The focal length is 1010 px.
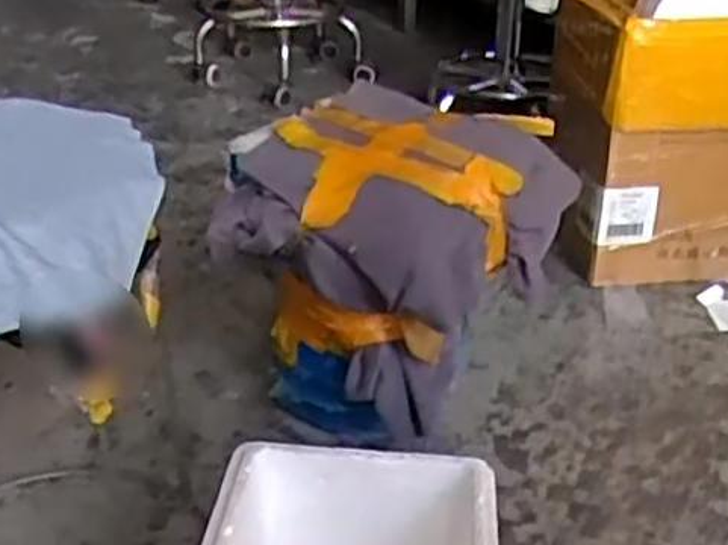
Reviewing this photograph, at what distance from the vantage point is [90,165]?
70.7cm

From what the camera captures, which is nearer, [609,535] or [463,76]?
[609,535]

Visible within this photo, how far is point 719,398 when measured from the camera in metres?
1.214

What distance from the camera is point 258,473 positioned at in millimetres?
847

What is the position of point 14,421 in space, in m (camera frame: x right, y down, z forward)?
(-0.403, 0.172, 1.185)

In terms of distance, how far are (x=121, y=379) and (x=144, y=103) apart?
0.831 meters

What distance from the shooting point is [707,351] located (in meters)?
1.316

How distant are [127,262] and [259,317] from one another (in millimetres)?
643

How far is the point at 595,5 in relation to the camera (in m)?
1.362

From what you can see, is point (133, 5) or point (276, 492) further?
point (133, 5)

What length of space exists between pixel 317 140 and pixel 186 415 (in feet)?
1.144

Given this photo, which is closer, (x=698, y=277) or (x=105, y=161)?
(x=105, y=161)

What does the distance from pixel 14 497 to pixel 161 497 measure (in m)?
0.147

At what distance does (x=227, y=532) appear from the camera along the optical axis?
2.481ft

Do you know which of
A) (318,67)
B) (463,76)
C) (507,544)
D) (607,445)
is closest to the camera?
(507,544)

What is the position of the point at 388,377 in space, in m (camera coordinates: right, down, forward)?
(0.025, 0.108, 1.041)

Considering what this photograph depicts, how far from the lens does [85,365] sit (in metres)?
0.677

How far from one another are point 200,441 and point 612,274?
0.661 metres

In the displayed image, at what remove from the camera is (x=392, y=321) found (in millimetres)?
1000

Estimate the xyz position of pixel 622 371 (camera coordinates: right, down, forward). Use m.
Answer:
(0.321, 0.123, 1.253)

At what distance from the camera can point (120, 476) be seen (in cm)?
105.3

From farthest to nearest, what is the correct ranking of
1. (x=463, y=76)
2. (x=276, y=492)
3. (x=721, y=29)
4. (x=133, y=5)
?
(x=133, y=5) > (x=463, y=76) > (x=721, y=29) > (x=276, y=492)

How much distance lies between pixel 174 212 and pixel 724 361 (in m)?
0.846
